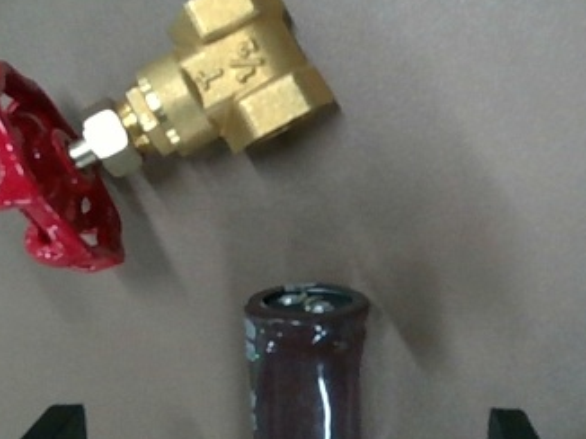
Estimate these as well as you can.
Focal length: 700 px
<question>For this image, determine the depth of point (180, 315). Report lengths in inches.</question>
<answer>7.5</answer>
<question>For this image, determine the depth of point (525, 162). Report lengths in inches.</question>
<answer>6.5</answer>
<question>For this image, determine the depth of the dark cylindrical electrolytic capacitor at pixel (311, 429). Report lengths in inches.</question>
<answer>6.3</answer>
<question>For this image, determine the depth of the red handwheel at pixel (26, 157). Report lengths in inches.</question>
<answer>5.8</answer>
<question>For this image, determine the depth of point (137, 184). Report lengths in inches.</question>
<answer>7.3</answer>
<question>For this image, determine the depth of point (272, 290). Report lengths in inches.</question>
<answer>7.0</answer>
